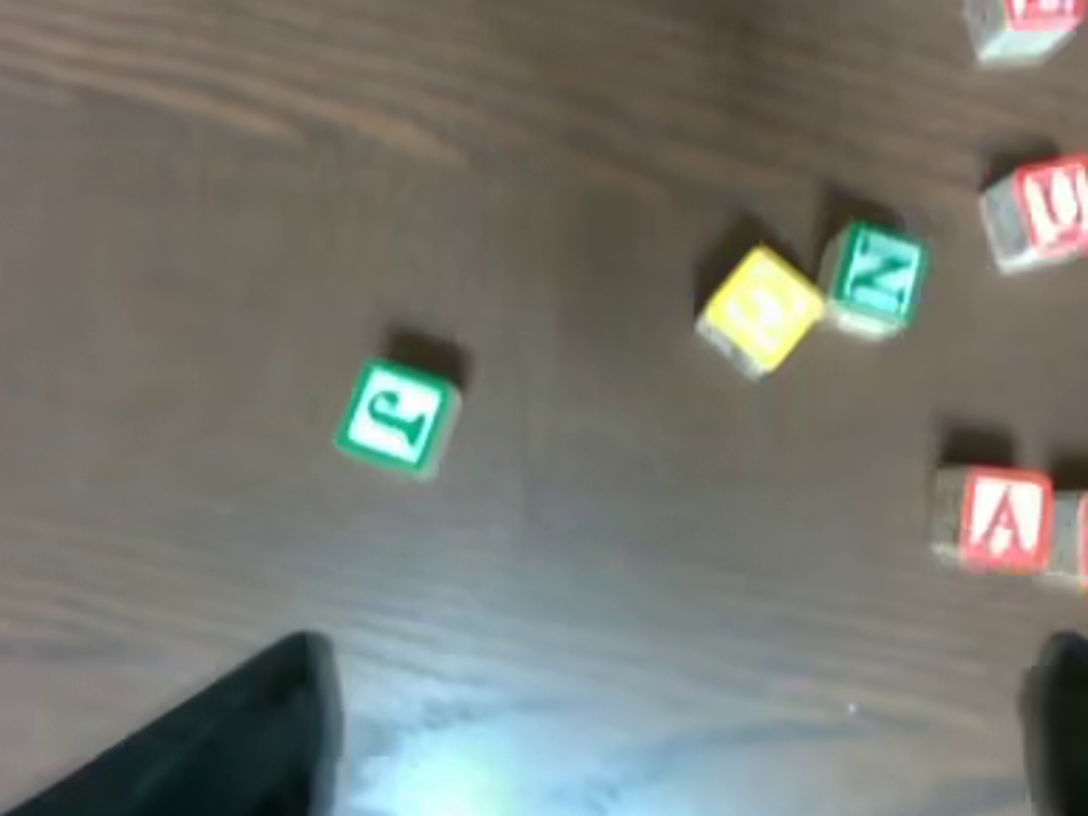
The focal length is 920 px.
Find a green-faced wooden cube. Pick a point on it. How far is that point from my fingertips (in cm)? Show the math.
Where the fingertips would meet: pixel (664, 686), depth ≈ 9.5 cm
Green-faced wooden cube: pixel (406, 403), depth ≈ 29.3 cm
Ahead = object depth − fingertip depth = 29.3 − 9.5 = 19.8 cm
Right of the fingertips ≈ -8.4 cm
Down from the fingertips ≈ -2.0 cm
Total distance = √(ahead² + right² + down²) = √(19.8² + (-8.4)² + (-2.0)²) = 21.6 cm
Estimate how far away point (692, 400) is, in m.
0.333
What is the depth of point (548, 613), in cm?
32.0
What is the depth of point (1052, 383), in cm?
34.7
